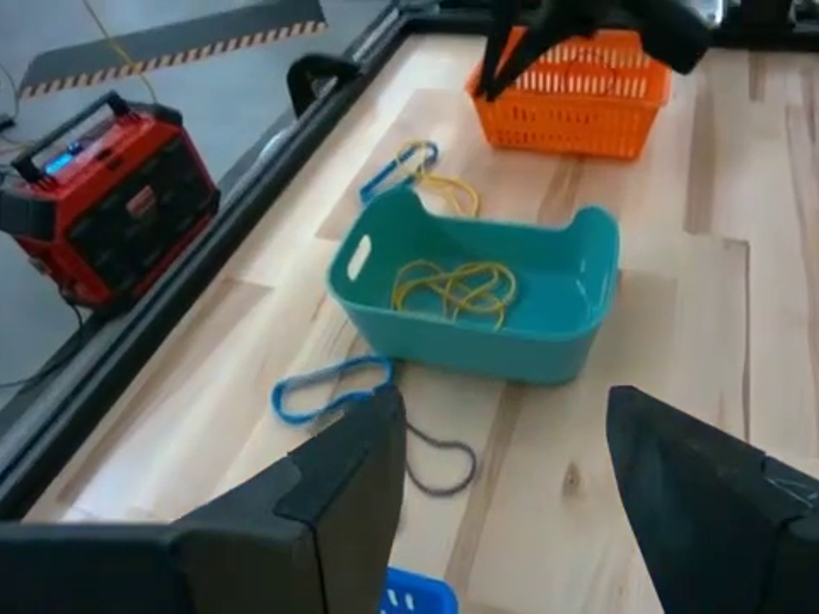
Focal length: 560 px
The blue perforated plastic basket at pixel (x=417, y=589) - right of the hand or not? no
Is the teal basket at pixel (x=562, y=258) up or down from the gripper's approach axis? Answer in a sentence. In gripper coordinates, the vertical direction toward the teal basket at pixel (x=562, y=258) is down.
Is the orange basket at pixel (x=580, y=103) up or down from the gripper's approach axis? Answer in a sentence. To aim directly at the orange basket at pixel (x=580, y=103), the end effector must shift, in its own frame, up.
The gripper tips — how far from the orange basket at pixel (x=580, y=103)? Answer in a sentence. The gap between the jaw tips and the orange basket at pixel (x=580, y=103) is about 14.2in.
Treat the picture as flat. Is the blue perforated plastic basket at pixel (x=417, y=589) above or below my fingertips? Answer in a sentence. The blue perforated plastic basket at pixel (x=417, y=589) appears below the fingertips in the picture.
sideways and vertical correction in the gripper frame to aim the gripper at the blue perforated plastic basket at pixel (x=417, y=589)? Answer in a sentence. To center the blue perforated plastic basket at pixel (x=417, y=589) on the tool axis, the gripper moves 1.0in left and 4.3in down.
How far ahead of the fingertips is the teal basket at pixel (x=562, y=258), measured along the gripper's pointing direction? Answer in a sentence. Counting only the direction the gripper points, the teal basket at pixel (x=562, y=258) is ahead of the jaw tips by 9.7in.
